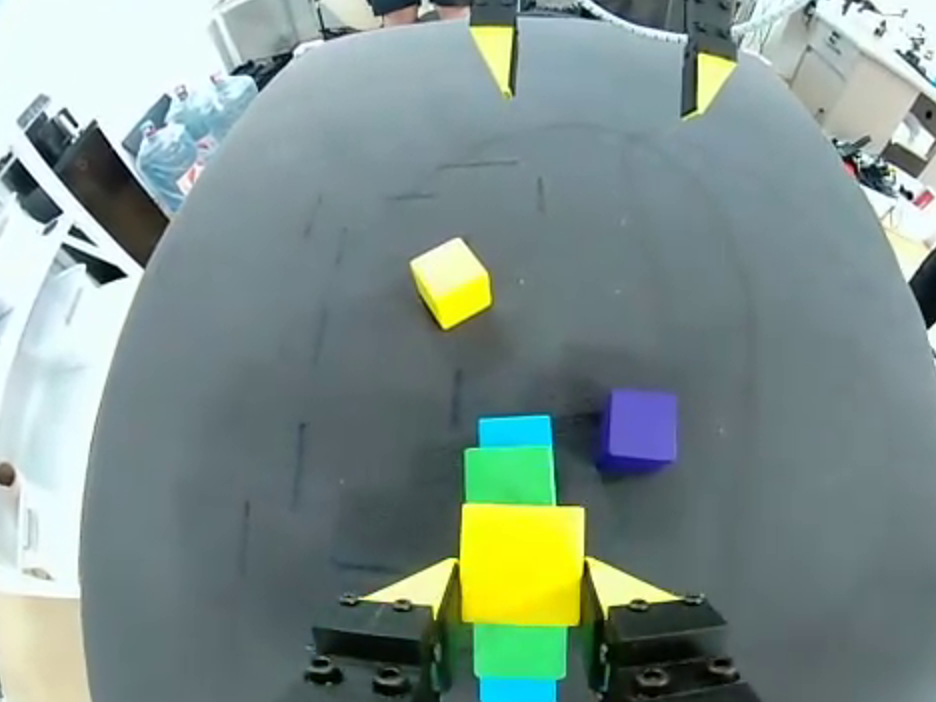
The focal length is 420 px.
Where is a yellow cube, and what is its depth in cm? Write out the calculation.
Location: (453, 281)
Edges: (422, 298), (480, 266)
Apparent span = √((480 − 422)² + (298 − 266)²) = 66 px
True span ≈ 3.3 cm
Depth = focal length × true span / apparent span = 420 × 3.3 / 66 = 21.0 cm
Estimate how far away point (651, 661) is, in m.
0.067
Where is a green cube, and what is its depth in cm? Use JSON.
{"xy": [507, 651], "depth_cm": 12.0}
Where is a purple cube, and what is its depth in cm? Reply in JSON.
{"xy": [641, 427], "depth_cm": 17.6}
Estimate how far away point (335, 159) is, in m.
0.281
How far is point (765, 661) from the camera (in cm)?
16.4
